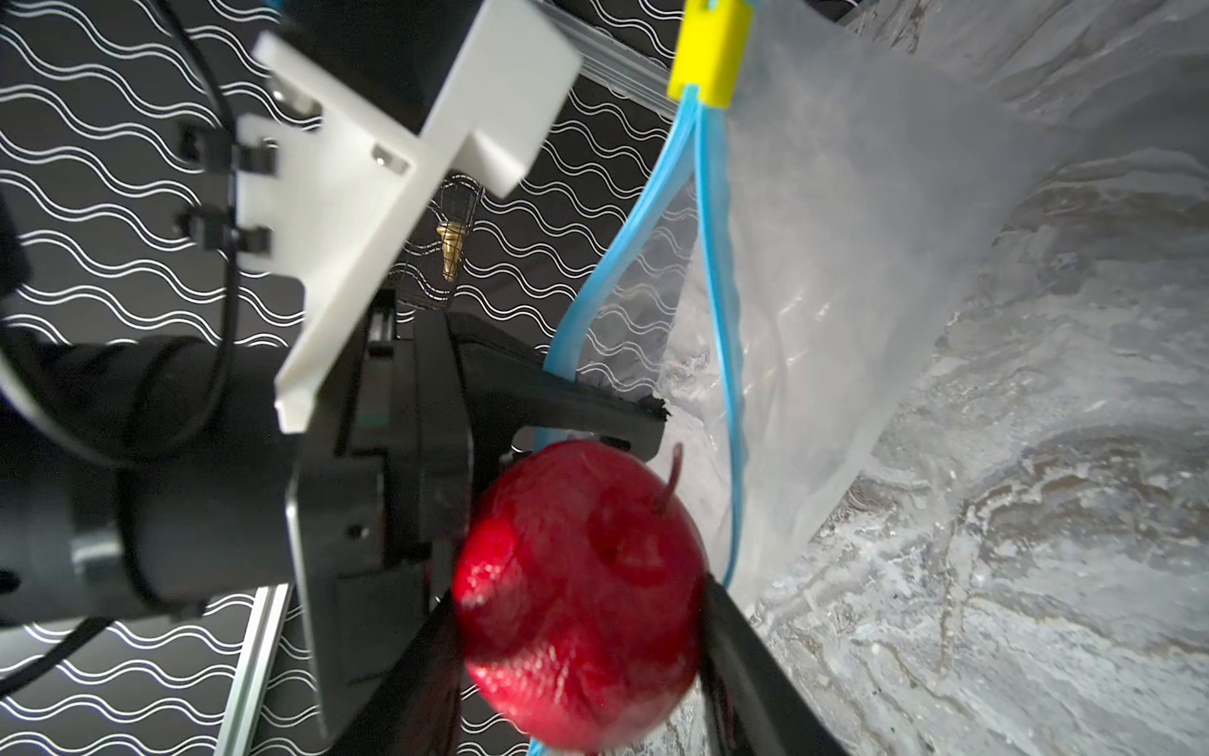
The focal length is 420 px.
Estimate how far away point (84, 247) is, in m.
0.435
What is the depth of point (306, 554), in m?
0.067
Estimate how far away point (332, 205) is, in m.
0.089
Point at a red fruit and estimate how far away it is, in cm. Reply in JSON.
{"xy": [581, 562], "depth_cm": 8.0}
